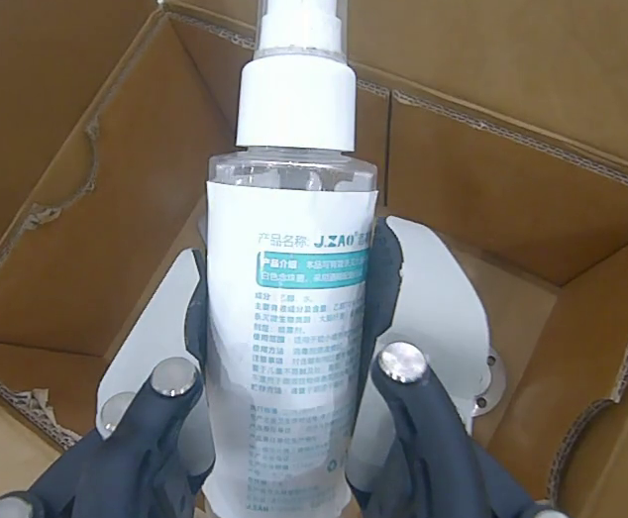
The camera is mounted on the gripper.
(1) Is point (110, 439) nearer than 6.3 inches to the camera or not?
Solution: yep
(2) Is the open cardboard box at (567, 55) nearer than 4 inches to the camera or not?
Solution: nope
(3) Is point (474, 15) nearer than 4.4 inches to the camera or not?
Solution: nope
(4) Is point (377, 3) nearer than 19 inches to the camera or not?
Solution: yep
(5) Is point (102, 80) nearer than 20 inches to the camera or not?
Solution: yep
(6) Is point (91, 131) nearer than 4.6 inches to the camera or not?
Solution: nope
